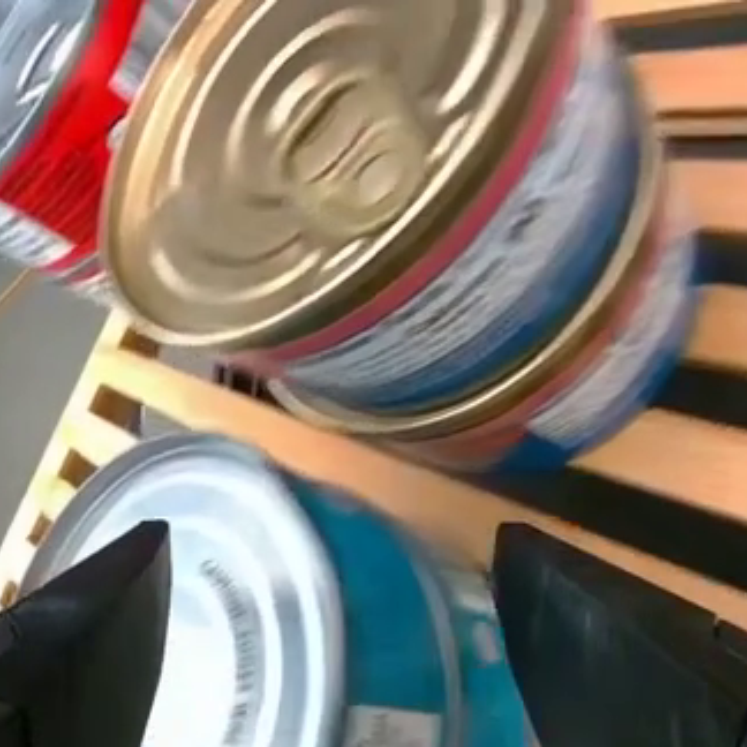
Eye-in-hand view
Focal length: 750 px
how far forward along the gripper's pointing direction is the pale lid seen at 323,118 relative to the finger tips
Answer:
For the fingertips to be even with the pale lid seen at 323,118, the arm must advance 2cm.
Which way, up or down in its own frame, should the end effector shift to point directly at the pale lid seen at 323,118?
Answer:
To aim directly at the pale lid seen at 323,118, the end effector must shift, in its own frame, up.
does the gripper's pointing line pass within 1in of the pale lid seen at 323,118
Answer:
no
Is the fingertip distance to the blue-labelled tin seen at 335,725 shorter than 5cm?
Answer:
yes
